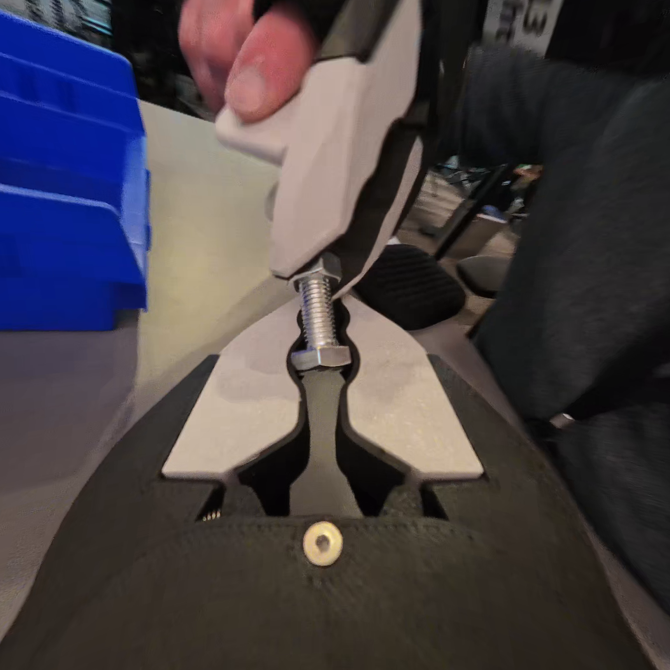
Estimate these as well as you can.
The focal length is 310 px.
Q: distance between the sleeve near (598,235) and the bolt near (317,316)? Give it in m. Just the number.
0.286

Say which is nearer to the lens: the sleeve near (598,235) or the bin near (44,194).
bin

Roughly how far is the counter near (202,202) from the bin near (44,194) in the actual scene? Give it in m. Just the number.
0.238

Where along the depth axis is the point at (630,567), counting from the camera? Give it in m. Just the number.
0.266

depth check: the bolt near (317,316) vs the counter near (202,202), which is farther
counter

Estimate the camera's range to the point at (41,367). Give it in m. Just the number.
0.171

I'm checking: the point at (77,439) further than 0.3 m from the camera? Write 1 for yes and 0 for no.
0

